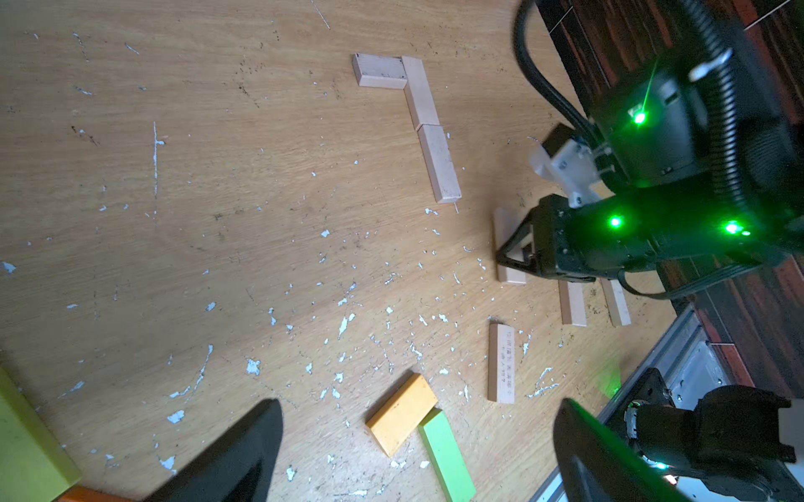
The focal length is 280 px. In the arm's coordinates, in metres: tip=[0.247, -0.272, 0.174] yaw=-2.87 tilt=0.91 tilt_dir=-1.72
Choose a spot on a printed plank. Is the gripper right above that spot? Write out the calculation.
Printed plank: at (502, 362)
Where the gripper would land: (320, 381)
Error right in the image ≈ 0.184 m
Error up in the image ≈ 0.013 m
Image right, in the arm's axes = (cos(yaw), sin(yaw)) = (cos(-2.87), sin(-2.87)) = (-0.963, -0.268)
Image up, in the arm's axes = (-sin(yaw), cos(yaw)) = (0.268, -0.963)
Move = error right × image right + error up × image up = 0.184 × (-0.963, -0.268) + 0.013 × (0.268, -0.963) = (-0.174, -0.062) m
Target = tip + move = (0.247, -0.272) + (-0.174, -0.062) = (0.073, -0.334) m
Distance to move = √((-0.174)² + (-0.062)²) = 0.185 m
Lined up (within 0.02 m)? 0.185 ≥ 0.02, so no
